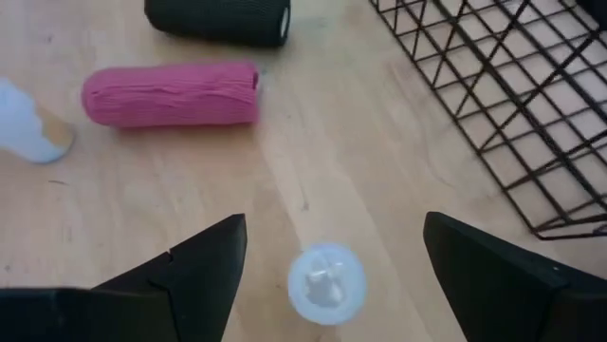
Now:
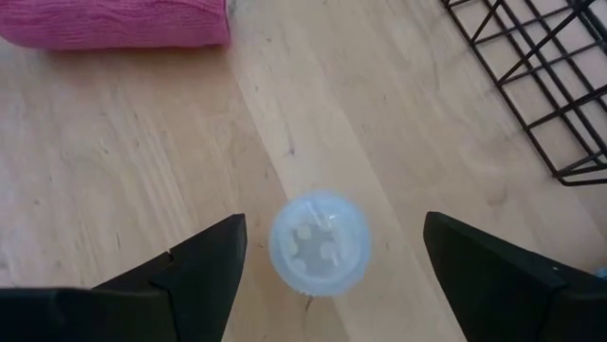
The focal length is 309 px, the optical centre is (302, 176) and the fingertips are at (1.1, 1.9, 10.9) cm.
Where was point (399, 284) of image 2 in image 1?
[395, 324]
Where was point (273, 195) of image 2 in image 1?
[289, 244]
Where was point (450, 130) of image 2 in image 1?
[439, 190]
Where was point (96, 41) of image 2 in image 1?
[155, 121]
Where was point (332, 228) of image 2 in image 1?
[338, 273]
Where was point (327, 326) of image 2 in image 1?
out of view
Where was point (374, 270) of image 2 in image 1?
[373, 311]
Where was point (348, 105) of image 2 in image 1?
[352, 169]
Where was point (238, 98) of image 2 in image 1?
[262, 163]
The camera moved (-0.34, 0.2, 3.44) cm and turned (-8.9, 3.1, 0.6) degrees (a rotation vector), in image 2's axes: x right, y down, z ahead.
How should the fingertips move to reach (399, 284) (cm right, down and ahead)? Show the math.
In image 1: (395, 324)
Lens distortion: small
Corrected for the turn = (395, 324) rotated by (8.9, -3.1, -0.6) degrees = (373, 266)
Parallax in x = 373 - 399 = -26 px
Pixels from centre = 373 - 302 = 71 px
Depth = (focal length · move right - pixels from centre · move ahead) / parallax = (309 · (-0.34) - 71 · 3.44) / (-26) = (-105.06 - 244.24) / (-26) = -349.3 / (-26) = 13.4 cm
Right of the camera = (x - centre x) · depth / focal length = (399 - 302) · 13.4 / 309 = 4.2 cm
Down from the camera = (y - centre y) · depth / focal length = (284 - 176) · 13.4 / 309 = 4.7 cm
Offset = (right, down, depth) - fingertips = (4.2, 4.7, 13.4) - (1.1, 1.9, 10.9) = (3.1, 2.8, 2.5) cm
Is that point where the fingertips would close? no
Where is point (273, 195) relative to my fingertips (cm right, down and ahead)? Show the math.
In image 1: (289, 244)
Lens distortion: small
Corrected for the turn = (289, 244) rotated by (8.9, -3.1, -0.6) degrees = (273, 195)
Parallax in x = 273 - 273 = 0 px, too small to triangulate
Depth by eye ≈ 15.0 cm
Right of the camera = (x - centre x) · depth / focal length = (273 - 302) · 15.0 / 309 = -1.4 cm
Down from the camera = (y - centre y) · depth / focal length = (195 - 176) · 15.0 / 309 = 0.9 cm
Offset = (right, down, depth) - fingertips = (-1.4, 0.9, 15.0) - (1.1, 1.9, 10.9) = (-2.5, -1.0, 4.1) cm
Is that point where the fingertips would close? no
